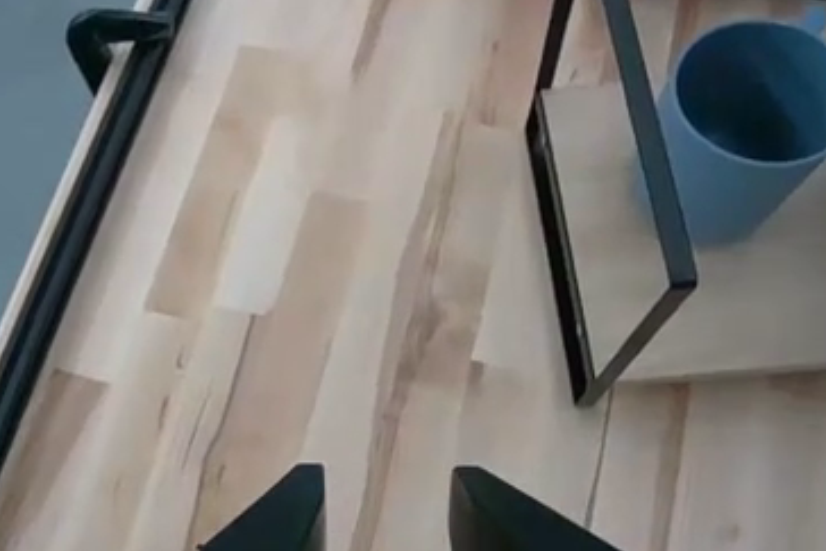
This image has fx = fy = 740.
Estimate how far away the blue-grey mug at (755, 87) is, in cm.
37.6
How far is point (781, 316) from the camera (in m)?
0.41
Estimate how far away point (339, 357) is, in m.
0.47
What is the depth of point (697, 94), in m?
0.40
